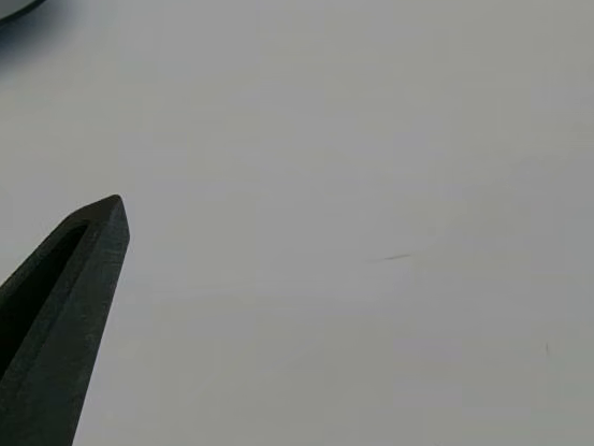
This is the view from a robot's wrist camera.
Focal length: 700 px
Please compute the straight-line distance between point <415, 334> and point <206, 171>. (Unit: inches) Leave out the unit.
5
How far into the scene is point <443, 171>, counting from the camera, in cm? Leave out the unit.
31
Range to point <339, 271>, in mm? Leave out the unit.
247
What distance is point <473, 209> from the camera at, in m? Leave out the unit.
0.28
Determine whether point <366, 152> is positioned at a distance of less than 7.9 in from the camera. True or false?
false
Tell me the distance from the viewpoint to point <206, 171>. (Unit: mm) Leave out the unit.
292
